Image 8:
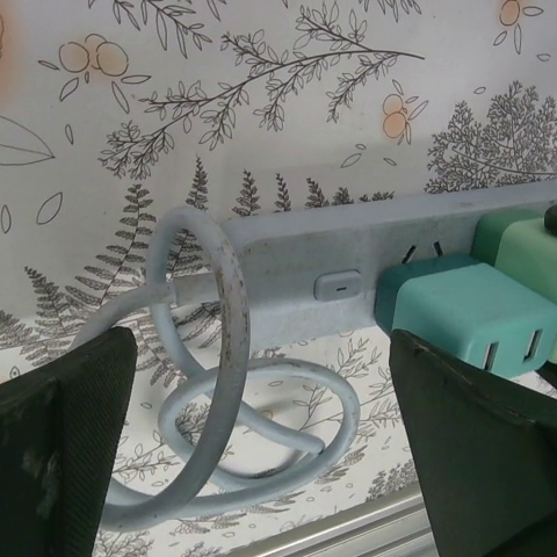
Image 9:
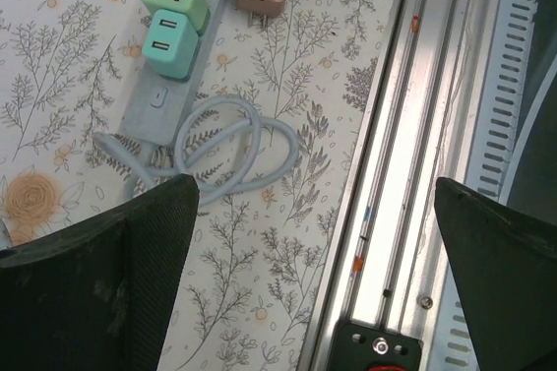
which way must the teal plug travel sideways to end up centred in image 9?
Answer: right
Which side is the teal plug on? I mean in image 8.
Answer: right
